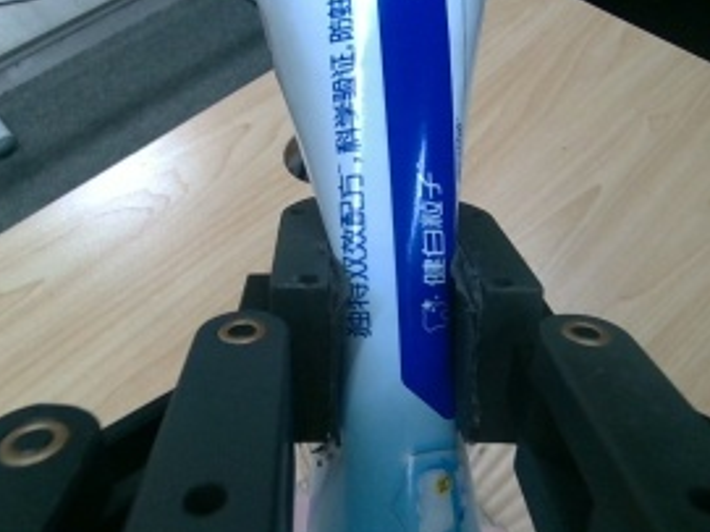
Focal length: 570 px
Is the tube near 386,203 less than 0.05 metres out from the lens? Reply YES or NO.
NO.
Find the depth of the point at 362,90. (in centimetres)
8.9
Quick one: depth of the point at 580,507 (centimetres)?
6.8
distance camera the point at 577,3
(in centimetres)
42.5
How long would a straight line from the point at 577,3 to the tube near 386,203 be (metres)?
0.417
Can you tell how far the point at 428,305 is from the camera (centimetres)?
9.1
